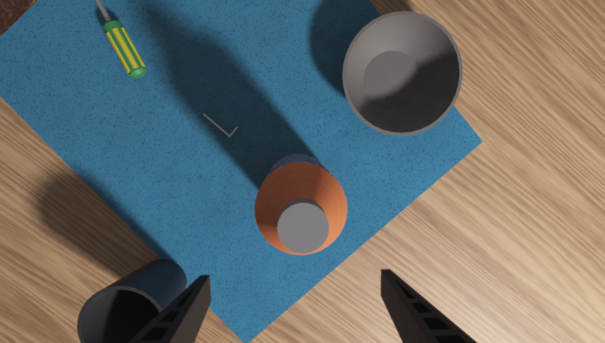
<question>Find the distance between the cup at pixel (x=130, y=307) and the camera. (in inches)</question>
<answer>That's 13.0 in.</answer>
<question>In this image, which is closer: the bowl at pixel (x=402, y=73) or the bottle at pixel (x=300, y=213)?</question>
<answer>That's the bottle.</answer>
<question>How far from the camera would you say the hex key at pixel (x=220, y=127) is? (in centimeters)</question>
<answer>Estimated at 33.8 cm.</answer>
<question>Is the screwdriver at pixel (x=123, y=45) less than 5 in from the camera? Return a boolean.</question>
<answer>false</answer>
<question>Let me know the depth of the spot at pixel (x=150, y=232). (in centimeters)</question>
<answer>35.1 cm from the camera.</answer>
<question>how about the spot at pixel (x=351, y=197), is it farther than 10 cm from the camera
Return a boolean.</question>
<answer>true</answer>
